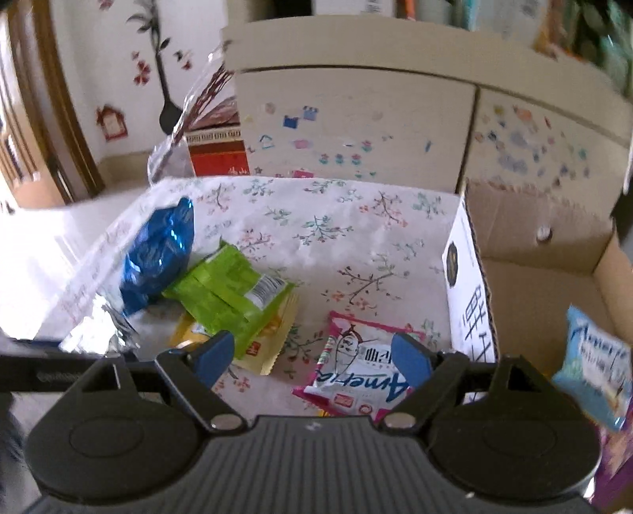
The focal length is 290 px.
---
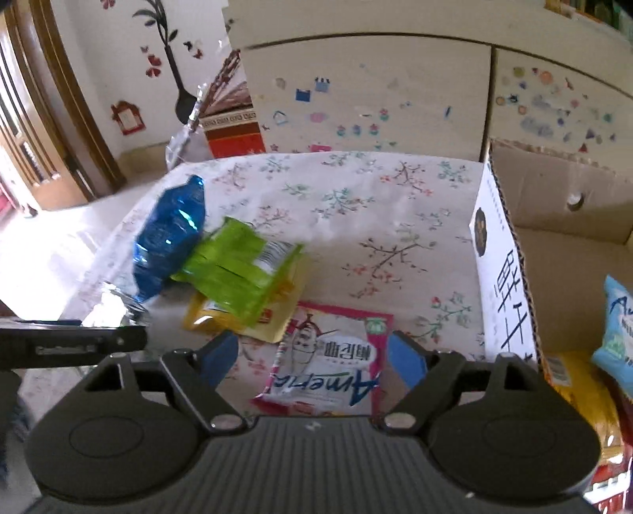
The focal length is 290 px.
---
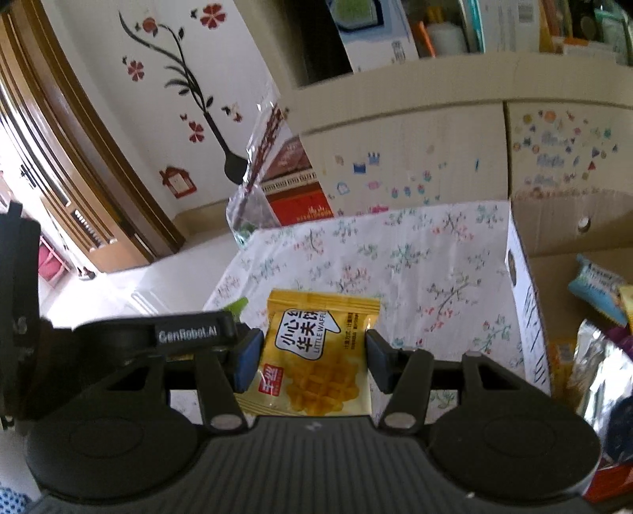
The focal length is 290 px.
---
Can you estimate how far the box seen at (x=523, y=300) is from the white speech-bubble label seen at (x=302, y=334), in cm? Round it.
about 19cm
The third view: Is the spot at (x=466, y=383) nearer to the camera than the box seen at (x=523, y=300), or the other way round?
the spot at (x=466, y=383)
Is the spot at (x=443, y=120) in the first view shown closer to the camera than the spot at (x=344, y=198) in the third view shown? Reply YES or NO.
YES
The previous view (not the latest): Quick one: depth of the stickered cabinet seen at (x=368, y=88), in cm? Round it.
about 25cm
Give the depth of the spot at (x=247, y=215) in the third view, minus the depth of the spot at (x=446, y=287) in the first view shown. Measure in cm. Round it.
67cm
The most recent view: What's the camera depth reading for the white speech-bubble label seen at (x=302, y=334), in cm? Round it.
about 13cm
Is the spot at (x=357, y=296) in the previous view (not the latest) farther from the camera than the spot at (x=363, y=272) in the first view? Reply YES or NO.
NO
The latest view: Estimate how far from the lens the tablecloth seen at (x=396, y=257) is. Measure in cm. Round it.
about 34cm
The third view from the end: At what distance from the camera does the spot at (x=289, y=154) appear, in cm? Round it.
about 33cm
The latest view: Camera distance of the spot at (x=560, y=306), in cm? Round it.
about 20cm
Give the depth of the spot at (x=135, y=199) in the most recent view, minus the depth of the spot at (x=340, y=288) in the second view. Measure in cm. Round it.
86cm
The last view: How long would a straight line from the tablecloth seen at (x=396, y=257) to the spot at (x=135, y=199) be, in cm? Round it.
about 114cm
